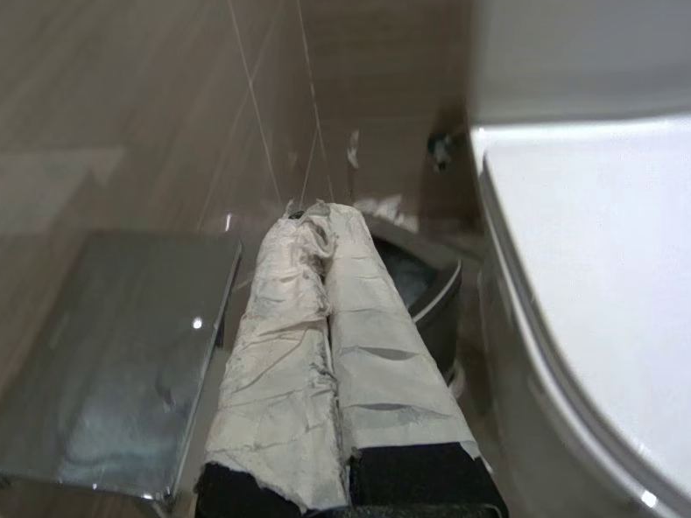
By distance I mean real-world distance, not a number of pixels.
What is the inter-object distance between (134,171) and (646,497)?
19.30 inches

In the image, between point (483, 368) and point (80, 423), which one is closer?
point (80, 423)

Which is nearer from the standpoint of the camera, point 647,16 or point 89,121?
point 89,121

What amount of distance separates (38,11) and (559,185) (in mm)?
595

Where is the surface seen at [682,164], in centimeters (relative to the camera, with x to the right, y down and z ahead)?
(37.9, -10.7, 69.9)

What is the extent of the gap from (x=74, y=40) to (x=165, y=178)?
0.151 meters

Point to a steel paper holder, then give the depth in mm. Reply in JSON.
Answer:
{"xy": [120, 366], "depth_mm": 280}

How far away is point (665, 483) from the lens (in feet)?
1.598

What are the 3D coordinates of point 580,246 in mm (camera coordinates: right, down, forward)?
(248, -14, 646)

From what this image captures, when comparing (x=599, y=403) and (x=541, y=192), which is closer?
(x=599, y=403)

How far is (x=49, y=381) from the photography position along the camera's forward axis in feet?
0.903

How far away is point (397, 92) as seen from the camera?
3.724 feet

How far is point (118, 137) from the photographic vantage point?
0.377 metres

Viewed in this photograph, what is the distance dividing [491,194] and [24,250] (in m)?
0.582

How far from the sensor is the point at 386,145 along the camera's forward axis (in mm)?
1235

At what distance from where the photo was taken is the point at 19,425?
0.260m

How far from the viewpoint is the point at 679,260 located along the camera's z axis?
61.6cm

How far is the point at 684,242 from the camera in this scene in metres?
0.630
